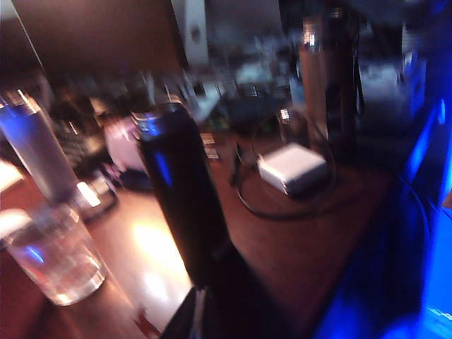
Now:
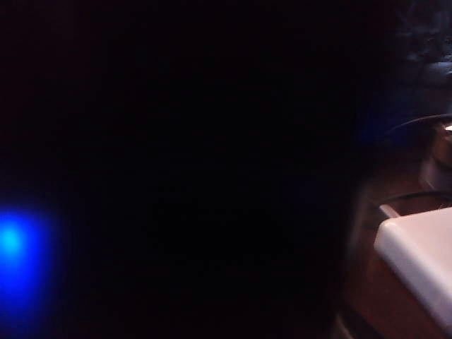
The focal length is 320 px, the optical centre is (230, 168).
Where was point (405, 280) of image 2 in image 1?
[271, 183]
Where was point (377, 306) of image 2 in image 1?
[261, 196]
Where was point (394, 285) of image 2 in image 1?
[268, 187]
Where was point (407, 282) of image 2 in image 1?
[272, 184]
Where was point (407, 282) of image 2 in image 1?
[271, 184]
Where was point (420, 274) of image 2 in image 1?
[273, 178]
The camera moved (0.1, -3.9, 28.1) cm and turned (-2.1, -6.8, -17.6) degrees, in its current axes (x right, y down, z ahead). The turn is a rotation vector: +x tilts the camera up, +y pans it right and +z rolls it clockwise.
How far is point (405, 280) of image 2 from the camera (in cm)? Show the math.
In image 1: (271, 183)
Lens distortion: small
Corrected for the turn = (271, 183) rotated by (2.1, 6.8, 17.6) degrees = (305, 189)
Parallax in x = 305 - 405 = -100 px
Pixels from centre = 305 - 230 = 75 px
Depth = (focal length * move right - pixels from centre * move ahead) / parallax = (320 * 0.1 - 75 * 28.1) / (-100) = (32 - 2107.5) / (-100) = -2075.5 / (-100) = 20.8 cm
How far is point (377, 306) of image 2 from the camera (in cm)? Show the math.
In image 1: (261, 196)
Lens distortion: small
Corrected for the turn = (261, 196) rotated by (2.1, 6.8, 17.6) degrees = (291, 199)
Parallax in y = 199 - 306 = -107 px
Pixels from centre = 199 - 168 = 31 px
Depth = (focal length * move down - pixels from centre * move ahead) / parallax = (320 * (-3.9) - 31 * 28.1) / (-107) = (-1248 - 871.1) / (-107) = -2119.1 / (-107) = 19.8 cm
